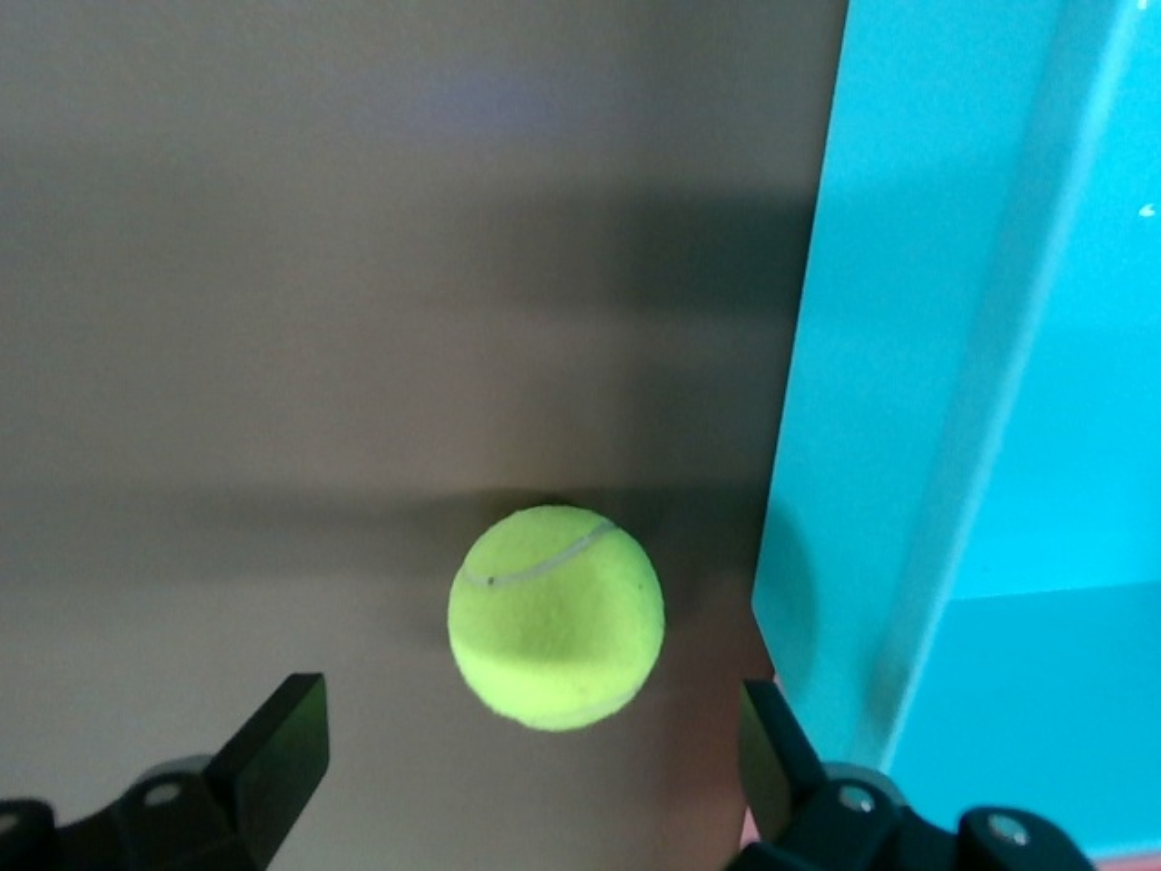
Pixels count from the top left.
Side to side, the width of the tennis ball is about 64 mm.
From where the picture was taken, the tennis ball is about 198 mm away.
